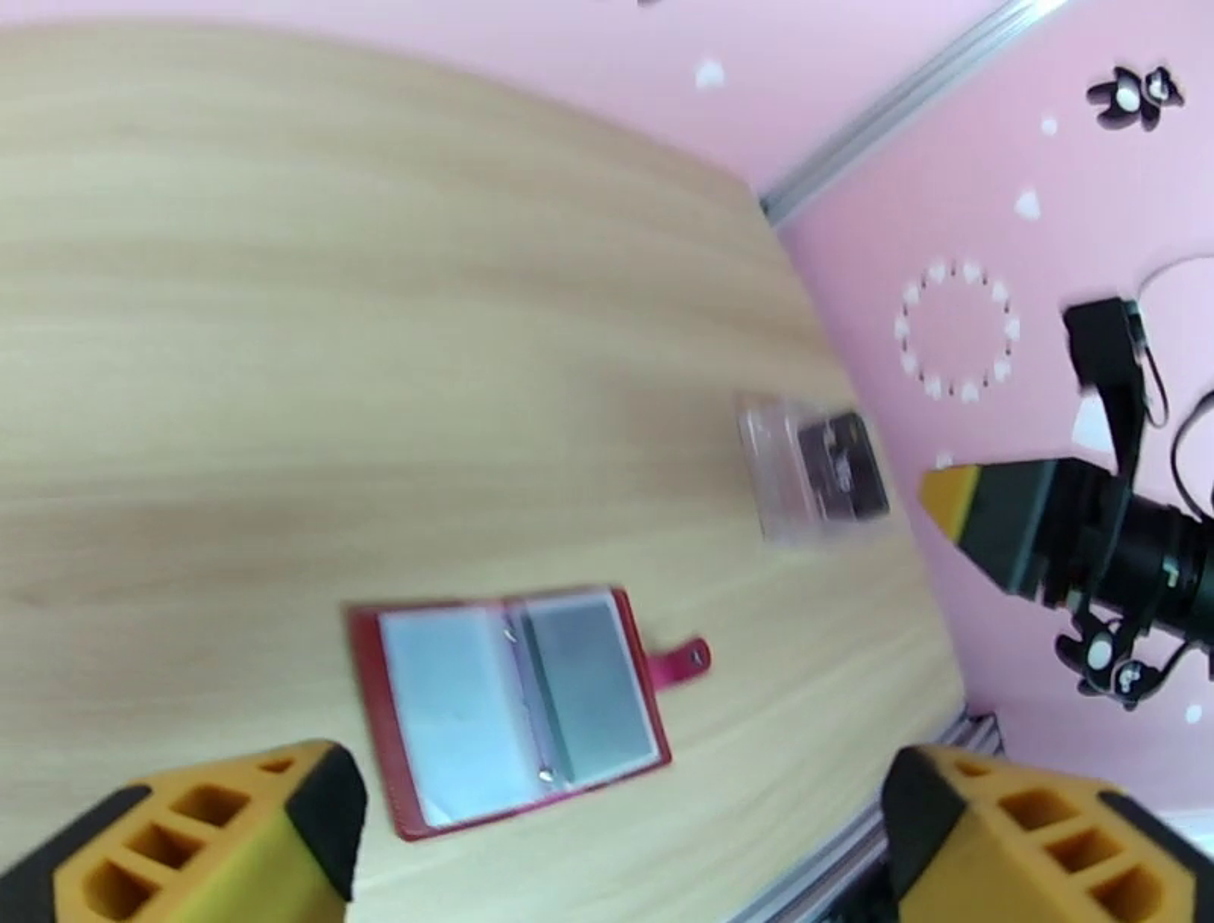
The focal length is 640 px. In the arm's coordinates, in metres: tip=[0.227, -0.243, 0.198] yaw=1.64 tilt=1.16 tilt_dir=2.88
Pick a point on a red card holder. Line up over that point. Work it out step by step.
Red card holder: at (507, 706)
Spot straight below the gripper: (338, 795)
Error right in the picture ~ 0.073 m
Error up in the picture ~ 0.053 m
Picture right, in the arm's axes = (cos(yaw), sin(yaw)) = (cos(1.64), sin(1.64)) = (-0.069, 0.998)
Picture up, in the arm's axes = (-sin(yaw), cos(yaw)) = (-0.998, -0.069)
Move = error right * picture right + error up * picture up = 0.073 * (-0.069, 0.998) + 0.053 * (-0.998, -0.069) = (-0.058, 0.069) m
Target = tip + move = (0.227, -0.243) + (-0.058, 0.069) = (0.169, -0.174) m
Length of the move = sqrt((-0.058)**2 + 0.069**2) = 0.090 m
Already lined up (within 0.02 m)? 0.090 >= 0.02, so no
